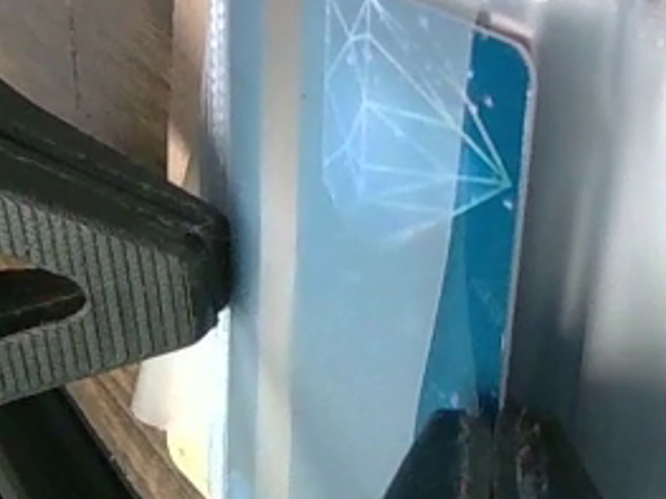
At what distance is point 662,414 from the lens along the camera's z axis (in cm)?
8.7

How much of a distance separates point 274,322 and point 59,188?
0.03 metres

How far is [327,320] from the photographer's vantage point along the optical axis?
118mm

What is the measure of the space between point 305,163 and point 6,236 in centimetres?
4.0

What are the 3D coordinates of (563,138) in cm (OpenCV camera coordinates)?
(2.0, -1.0, 8.6)

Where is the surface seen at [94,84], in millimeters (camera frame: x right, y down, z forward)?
(-44, -31, 192)

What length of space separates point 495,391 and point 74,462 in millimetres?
178

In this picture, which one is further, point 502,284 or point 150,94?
point 150,94

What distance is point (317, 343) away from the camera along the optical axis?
0.12 meters

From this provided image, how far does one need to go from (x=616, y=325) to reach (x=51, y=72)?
153 millimetres

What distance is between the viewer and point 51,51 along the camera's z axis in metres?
0.21

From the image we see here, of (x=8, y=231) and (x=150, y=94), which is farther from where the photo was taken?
(x=150, y=94)

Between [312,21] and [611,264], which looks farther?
[312,21]

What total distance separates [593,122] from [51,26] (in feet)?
0.49

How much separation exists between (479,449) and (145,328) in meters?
0.06

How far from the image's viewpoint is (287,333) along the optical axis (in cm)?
12.8

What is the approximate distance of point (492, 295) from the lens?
92 mm

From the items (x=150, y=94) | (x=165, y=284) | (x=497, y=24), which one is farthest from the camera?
(x=150, y=94)

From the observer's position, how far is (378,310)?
0.11m

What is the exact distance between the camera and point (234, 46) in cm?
12.8

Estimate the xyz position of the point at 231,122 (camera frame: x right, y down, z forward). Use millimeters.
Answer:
(-13, -17, 132)

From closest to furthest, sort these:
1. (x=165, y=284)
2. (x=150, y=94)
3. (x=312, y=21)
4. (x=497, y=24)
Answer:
(x=497, y=24) → (x=312, y=21) → (x=165, y=284) → (x=150, y=94)

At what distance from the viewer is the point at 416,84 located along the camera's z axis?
0.10m
